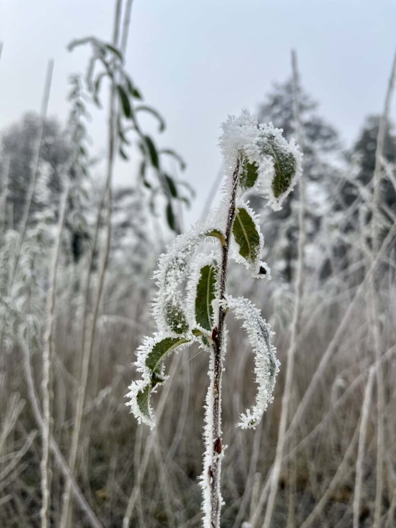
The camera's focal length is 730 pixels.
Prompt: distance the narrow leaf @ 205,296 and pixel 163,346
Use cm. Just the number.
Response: 2

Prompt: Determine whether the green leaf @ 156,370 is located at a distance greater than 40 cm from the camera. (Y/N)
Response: N

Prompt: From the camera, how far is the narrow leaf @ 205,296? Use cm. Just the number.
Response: 23

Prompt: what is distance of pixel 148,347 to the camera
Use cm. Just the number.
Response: 22

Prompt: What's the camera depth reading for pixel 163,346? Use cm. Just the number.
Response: 22

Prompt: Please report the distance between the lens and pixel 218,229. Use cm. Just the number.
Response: 22

